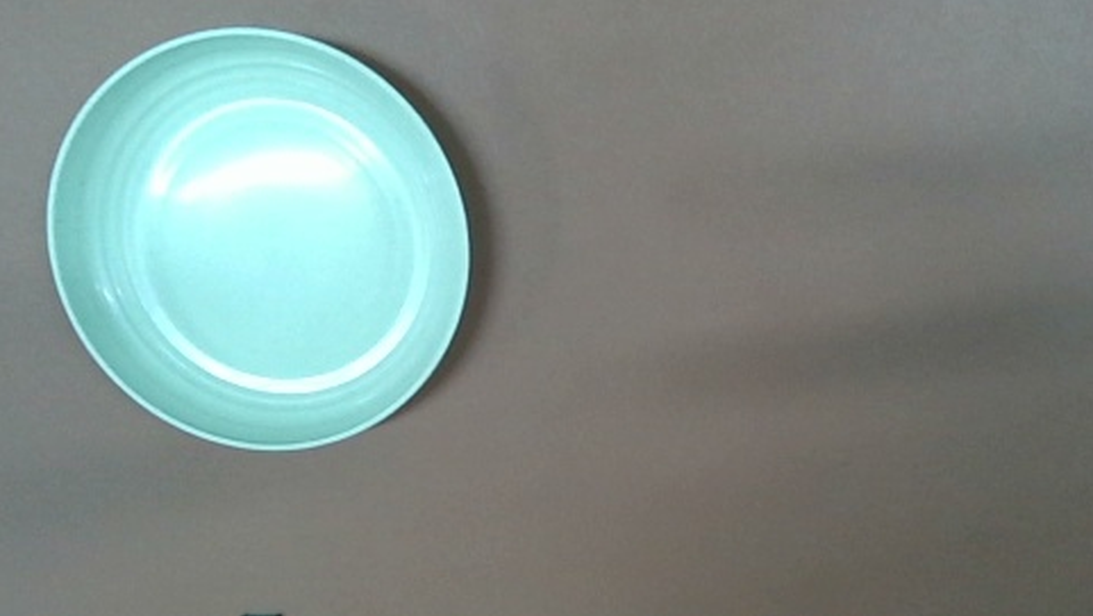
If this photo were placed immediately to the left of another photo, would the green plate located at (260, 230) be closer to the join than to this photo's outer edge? no
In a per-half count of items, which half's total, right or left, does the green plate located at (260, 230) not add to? right
